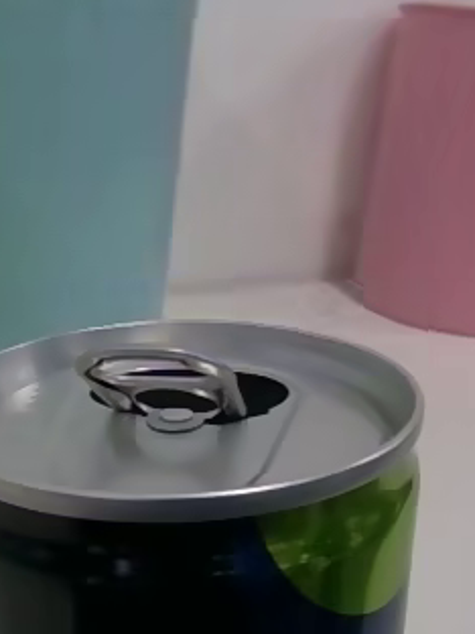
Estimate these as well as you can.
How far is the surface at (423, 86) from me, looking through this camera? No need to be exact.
It's 23 in away.
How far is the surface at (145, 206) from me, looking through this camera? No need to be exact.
It's 16 in away.
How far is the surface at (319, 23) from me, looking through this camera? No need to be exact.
It's 25 in away.
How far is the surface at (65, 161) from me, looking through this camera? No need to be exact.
It's 15 in away.
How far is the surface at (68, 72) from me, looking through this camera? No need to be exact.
It's 14 in away.
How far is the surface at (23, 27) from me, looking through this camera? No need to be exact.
It's 14 in away.
